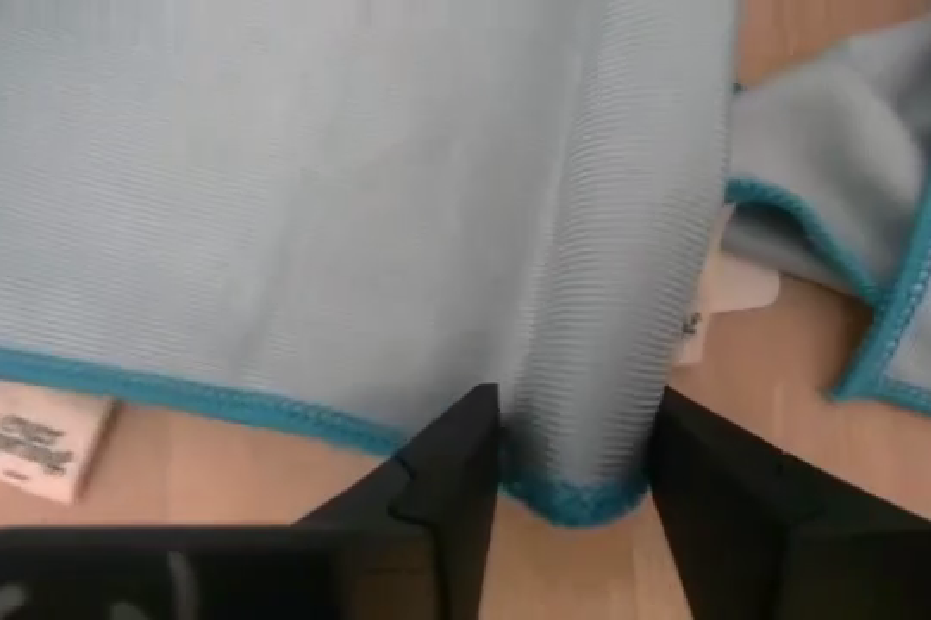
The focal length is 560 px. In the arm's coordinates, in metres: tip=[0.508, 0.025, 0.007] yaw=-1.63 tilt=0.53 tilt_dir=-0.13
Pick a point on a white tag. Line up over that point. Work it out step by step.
White tag: pixel (31, 424)
Where the gripper would land: (573, 412)
Gap right in the picture ~ -0.113 m
Gap up in the picture ~ -0.003 m
Picture right, in the arm's axes = (cos(yaw), sin(yaw)) = (cos(-1.63), sin(-1.63)) = (-0.059, -0.998)
Picture up, in the arm's axes = (-sin(yaw), cos(yaw)) = (0.998, -0.059)
Move = gap right * picture right + gap up * picture up = -0.113 * (-0.059, -0.998) + (-0.003) * (0.998, -0.059) = (0.004, 0.113) m
Target = tip + move = (0.508, 0.025) + (0.004, 0.113) = (0.512, 0.138) m
Distance to move = sqrt(0.004**2 + 0.113**2) = 0.113 m
Lined up before the move (within 0.02 m)? 0.113 >= 0.02, so no
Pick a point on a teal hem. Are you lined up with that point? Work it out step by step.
Teal hem: pixel (573, 505)
Where the gripper would land: (573, 412)
Gap right in the picture ~ -0.002 m
Gap up in the picture ~ -0.016 m
Picture right, in the arm's axes = (cos(yaw), sin(yaw)) = (cos(-1.63), sin(-1.63)) = (-0.059, -0.998)
Picture up, in the arm's axes = (-sin(yaw), cos(yaw)) = (0.998, -0.059)
Move = gap right * picture right + gap up * picture up = -0.002 * (-0.059, -0.998) + (-0.016) * (0.998, -0.059) = (-0.016, 0.003) m
Target = tip + move = (0.508, 0.025) + (-0.016, 0.003) = (0.492, 0.028) m
Distance to move = sqrt((-0.016)**2 + 0.003**2) = 0.016 m
Lined up (within 0.02 m)? 0.016 < 0.02, so yes
